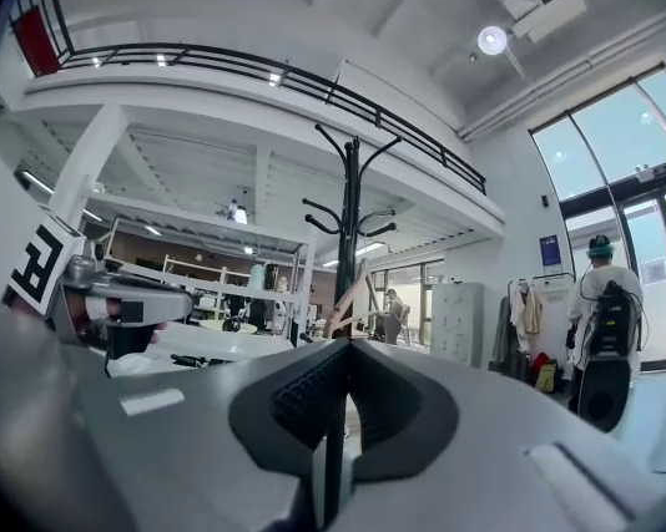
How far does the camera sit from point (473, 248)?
2.97 metres.
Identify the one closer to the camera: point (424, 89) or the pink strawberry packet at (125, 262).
No pink strawberry packet in view, so I can't say.
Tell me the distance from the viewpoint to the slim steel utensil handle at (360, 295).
The camera can't see the slim steel utensil handle from here.
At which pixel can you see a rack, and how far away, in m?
(347, 216), 0.52 metres
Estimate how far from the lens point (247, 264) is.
Estimated at 5.78 metres.
